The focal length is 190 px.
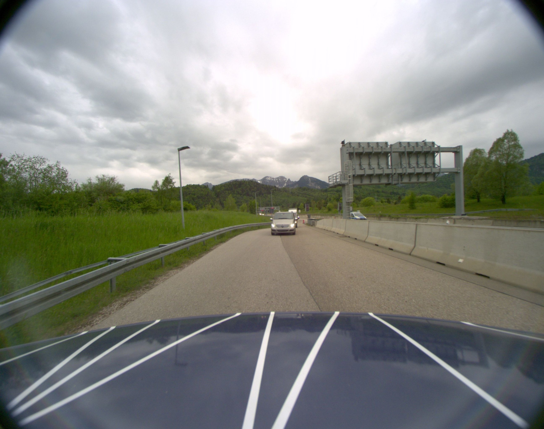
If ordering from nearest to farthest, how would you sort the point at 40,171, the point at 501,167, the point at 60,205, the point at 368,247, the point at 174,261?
the point at 174,261
the point at 368,247
the point at 60,205
the point at 40,171
the point at 501,167

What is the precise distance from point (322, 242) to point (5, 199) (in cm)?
1635

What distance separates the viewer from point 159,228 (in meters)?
11.2

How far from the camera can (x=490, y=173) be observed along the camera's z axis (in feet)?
127

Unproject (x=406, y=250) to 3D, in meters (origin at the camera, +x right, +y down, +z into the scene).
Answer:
(4.98, 1.27, 7.13)

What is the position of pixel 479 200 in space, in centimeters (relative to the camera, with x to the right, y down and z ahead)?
(5017, -403, 4651)

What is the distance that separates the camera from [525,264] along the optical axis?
3.75 meters

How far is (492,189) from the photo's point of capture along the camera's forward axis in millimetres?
38535

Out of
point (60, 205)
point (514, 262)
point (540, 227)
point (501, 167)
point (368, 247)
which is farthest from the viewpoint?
point (501, 167)

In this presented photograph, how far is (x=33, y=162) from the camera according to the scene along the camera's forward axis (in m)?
13.1

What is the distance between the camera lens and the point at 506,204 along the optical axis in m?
38.4

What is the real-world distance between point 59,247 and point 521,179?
63.2m

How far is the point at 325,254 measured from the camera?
7.86 m

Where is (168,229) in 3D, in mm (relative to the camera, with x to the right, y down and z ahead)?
(-6367, 757, 11673)

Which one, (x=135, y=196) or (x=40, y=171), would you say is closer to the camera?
(x=40, y=171)

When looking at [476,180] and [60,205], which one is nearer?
[60,205]

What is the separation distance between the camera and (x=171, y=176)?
49444 mm

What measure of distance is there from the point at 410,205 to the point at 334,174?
51.0m

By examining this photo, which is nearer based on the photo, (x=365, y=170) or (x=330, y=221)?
(x=330, y=221)

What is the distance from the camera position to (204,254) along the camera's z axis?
8.70 metres

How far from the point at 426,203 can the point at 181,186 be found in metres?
73.2

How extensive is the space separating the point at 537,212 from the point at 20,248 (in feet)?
172

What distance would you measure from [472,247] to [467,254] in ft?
0.83
